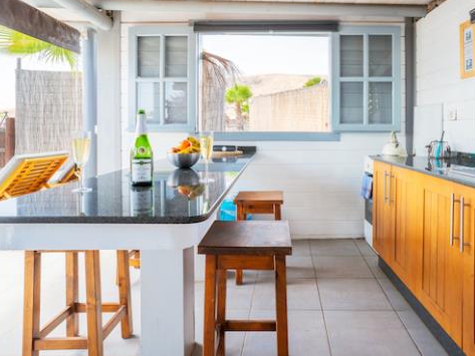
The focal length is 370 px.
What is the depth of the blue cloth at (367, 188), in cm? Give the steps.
Edge pixels: (367, 172), (366, 200)
Real size ≈ 25.7 cm
Size in the image = √((367 − 366)² + (200 − 172)²) = 28 px
Depth = focal length × real size / size in the image = 370 × 25.7 / 28 = 339.6 cm
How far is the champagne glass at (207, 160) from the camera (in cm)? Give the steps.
Edge pixels: (206, 131), (206, 183)
Real size ≈ 26.4 cm
Size in the image = 183 − 131 = 52 px
Depth = focal length × real size / size in the image = 370 × 26.4 / 52 = 187.8 cm
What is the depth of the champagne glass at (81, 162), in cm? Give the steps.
Edge pixels: (81, 132), (81, 193)
Real size ≈ 23.9 cm
Size in the image = 193 − 132 = 61 px
Depth = focal length × real size / size in the image = 370 × 23.9 / 61 = 145.0 cm
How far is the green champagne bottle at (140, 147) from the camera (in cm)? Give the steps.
Edge pixels: (141, 108), (141, 186)
Real size ≈ 34.7 cm
Size in the image = 186 − 108 = 78 px
Depth = focal length × real size / size in the image = 370 × 34.7 / 78 = 164.6 cm
